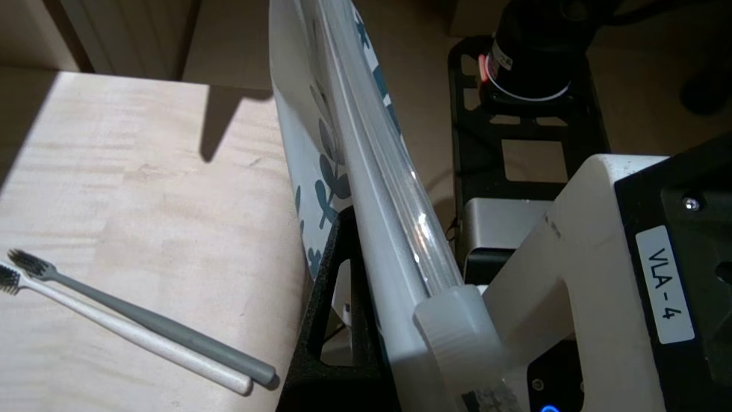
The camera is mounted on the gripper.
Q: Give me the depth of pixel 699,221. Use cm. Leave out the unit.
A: 17.3
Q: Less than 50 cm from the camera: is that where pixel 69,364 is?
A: yes
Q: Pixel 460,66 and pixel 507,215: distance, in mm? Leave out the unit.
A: 199
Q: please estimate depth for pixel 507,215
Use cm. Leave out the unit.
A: 45.3
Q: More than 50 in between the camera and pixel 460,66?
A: no
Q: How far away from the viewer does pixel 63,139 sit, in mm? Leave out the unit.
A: 342
